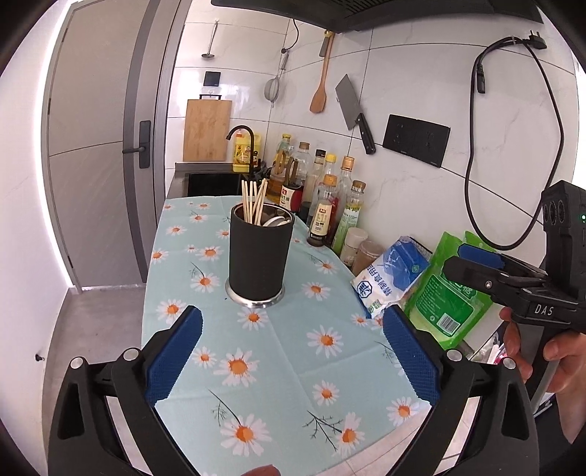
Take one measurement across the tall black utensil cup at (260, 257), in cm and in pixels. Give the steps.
Real size ≈ 15.2 cm
Edge pixels: (259, 301), (262, 219)
Size in pixels = √((262 - 259)² + (301 - 219)²) = 82 px
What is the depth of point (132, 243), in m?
1.232
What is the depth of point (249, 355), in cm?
30.9
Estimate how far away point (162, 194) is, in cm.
117.2
